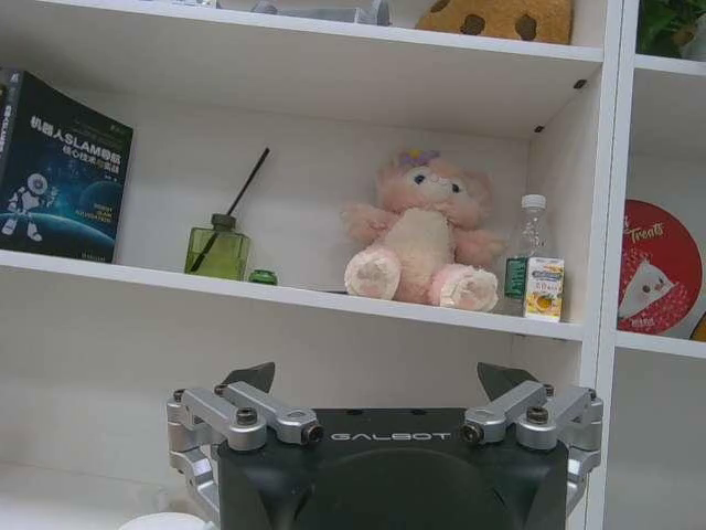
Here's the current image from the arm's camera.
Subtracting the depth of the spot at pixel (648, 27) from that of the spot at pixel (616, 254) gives -12.3 centimetres.
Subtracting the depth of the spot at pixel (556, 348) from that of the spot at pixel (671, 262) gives 10.1 centimetres.
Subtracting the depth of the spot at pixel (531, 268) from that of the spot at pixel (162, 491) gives 12.9 centimetres.
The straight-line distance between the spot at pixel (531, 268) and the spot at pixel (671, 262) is 28.7 centimetres.
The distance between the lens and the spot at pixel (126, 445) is 71.1 centimetres.
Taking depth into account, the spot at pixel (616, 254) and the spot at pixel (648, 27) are 37.2 centimetres apart.
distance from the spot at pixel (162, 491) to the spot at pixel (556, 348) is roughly 60.7 centimetres
